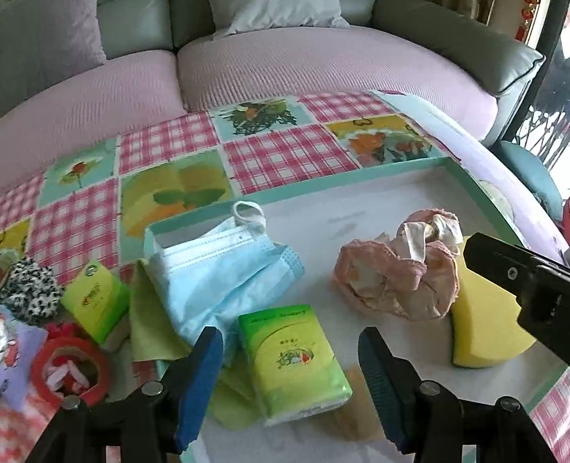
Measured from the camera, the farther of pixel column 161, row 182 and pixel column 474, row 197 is pixel column 161, row 182.
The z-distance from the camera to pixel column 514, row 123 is 0.775 m.
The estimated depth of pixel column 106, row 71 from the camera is 0.537 m.
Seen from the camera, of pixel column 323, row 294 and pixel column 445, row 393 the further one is pixel column 323, row 294.
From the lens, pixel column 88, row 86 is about 0.479 m away.
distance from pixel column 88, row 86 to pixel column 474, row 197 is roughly 0.732 m
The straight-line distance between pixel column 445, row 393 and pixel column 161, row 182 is 0.289 m.
